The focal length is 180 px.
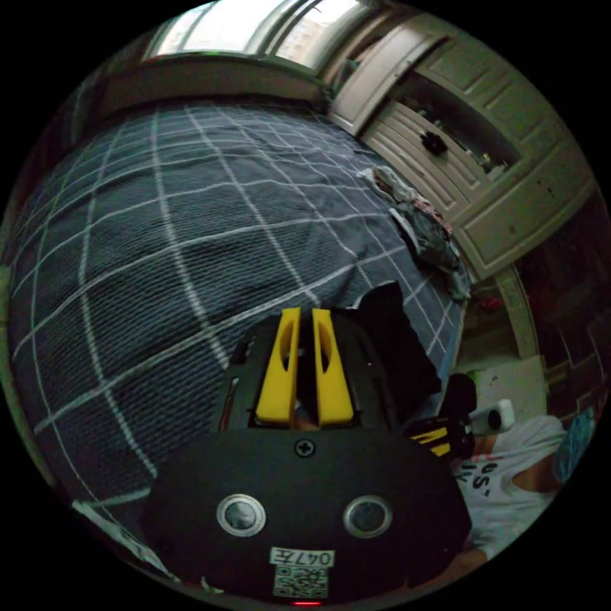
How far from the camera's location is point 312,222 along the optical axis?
2.292 ft

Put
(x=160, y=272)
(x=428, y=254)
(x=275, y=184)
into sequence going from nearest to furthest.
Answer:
(x=160, y=272)
(x=275, y=184)
(x=428, y=254)

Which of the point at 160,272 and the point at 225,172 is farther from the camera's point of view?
the point at 225,172

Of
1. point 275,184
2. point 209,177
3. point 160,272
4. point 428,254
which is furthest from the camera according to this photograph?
point 428,254

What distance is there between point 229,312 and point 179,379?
0.640 feet

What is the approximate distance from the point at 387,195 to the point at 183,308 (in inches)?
59.74

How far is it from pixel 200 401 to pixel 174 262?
1.126ft

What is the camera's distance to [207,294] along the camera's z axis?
40.1cm

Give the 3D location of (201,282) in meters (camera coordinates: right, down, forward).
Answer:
(-0.265, -0.071, 0.403)

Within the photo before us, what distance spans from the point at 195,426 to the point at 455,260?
1651 mm

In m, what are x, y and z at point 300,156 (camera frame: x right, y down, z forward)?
(-0.046, -1.018, 0.930)

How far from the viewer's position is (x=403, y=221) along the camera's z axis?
3.374ft

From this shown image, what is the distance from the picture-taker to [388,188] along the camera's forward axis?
115.2 cm

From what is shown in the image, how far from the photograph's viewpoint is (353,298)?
0.634 meters

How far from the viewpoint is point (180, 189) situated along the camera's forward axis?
459 mm

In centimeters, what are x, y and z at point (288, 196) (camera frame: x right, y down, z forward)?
(-8.1, -50.6, 69.8)

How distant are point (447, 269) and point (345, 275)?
0.982 metres

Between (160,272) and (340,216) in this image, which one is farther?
(340,216)

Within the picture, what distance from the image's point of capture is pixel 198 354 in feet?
1.129

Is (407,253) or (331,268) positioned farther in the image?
(407,253)

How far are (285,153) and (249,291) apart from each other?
1.032m

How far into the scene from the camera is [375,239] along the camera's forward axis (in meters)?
0.889

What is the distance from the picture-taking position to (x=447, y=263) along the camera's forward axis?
3.287 feet
